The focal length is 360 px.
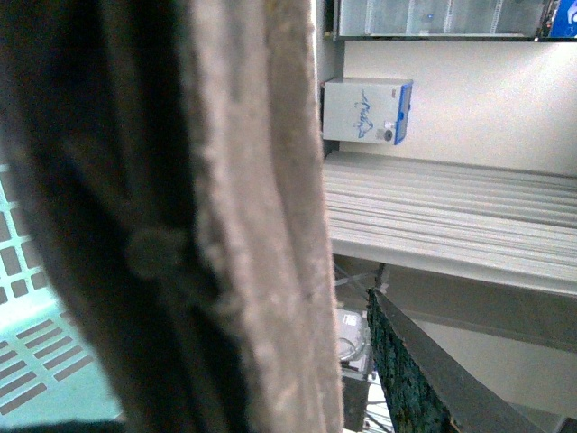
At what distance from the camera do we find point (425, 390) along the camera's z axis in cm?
6.5

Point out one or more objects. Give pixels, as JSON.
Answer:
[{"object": "handle", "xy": [253, 180]}]

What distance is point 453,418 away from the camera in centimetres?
5.8
